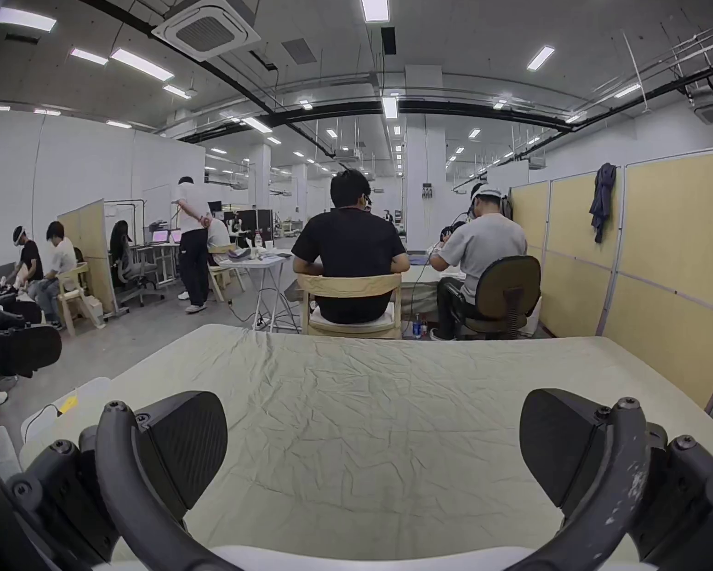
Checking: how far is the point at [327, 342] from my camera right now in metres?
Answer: I'd say 1.06 m.
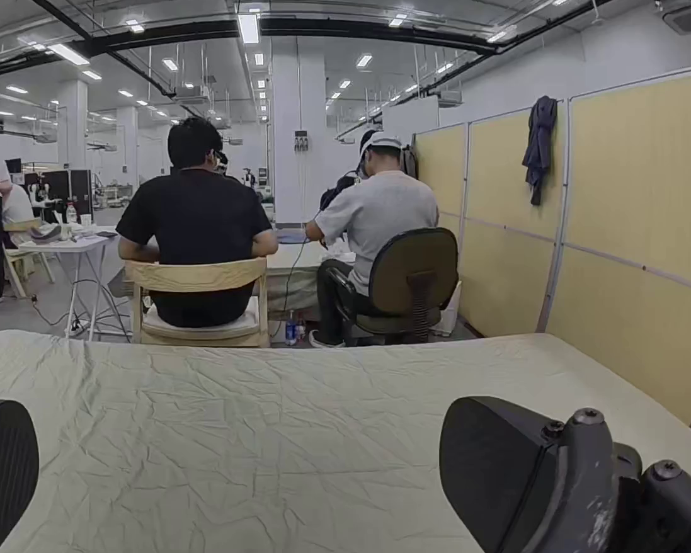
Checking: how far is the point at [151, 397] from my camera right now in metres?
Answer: I'd say 0.73 m.
